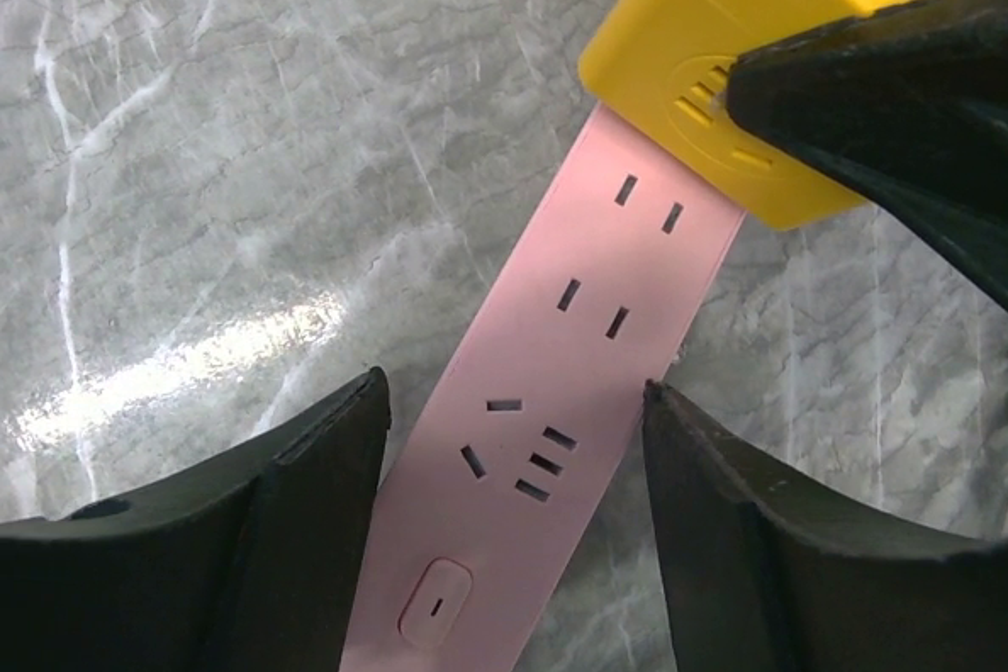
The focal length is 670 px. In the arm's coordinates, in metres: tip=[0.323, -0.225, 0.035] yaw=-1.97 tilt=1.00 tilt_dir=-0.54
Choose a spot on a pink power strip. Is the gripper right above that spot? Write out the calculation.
Pink power strip: at (496, 486)
Going straight down, the gripper lands at: (514, 392)
Offset right in the picture ≈ -0.004 m
Offset up in the picture ≈ -0.020 m
Picture right, in the arm's axes = (cos(yaw), sin(yaw)) = (cos(-1.97), sin(-1.97)) = (-0.389, -0.921)
Picture up, in the arm's axes = (-sin(yaw), cos(yaw)) = (0.921, -0.389)
Move = offset right × picture right + offset up × picture up = -0.004 × (-0.389, -0.921) + (-0.020) × (0.921, -0.389) = (-0.017, 0.011) m
Target = tip + move = (0.323, -0.225) + (-0.017, 0.011) = (0.306, -0.214) m
Distance to move = √((-0.017)² + 0.011²) = 0.02025 m
Lined up (within 0.02 m)? 0.02025 ≥ 0.02, so no
